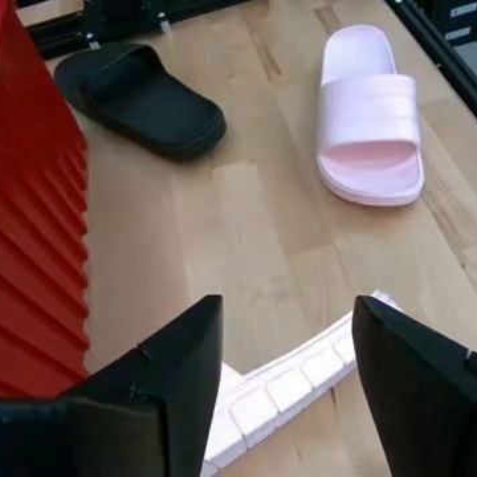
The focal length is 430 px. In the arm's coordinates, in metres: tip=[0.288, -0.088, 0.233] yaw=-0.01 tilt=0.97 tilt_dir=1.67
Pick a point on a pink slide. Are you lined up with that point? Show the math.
Pink slide: at (369, 130)
Spot straight below the gripper: (319, 462)
Offset right in the image ≈ 0.072 m
Offset up in the image ≈ 0.266 m
Image right, in the arm's axes = (cos(yaw), sin(yaw)) = (cos(-0.01), sin(-0.01)) = (1.000, -0.010)
Image up, in the arm's axes = (-sin(yaw), cos(yaw)) = (0.010, 1.000)
Move = offset right × image right + offset up × image up = 0.072 × (1.000, -0.010) + 0.266 × (0.010, 1.000) = (0.075, 0.265) m
Goal = tip + move = (0.288, -0.088) + (0.075, 0.265) = (0.363, 0.177) m
Length of the move = √(0.075² + 0.265²) = 0.275 m
Lined up (within 0.02 m)? 0.275 ≥ 0.02, so no
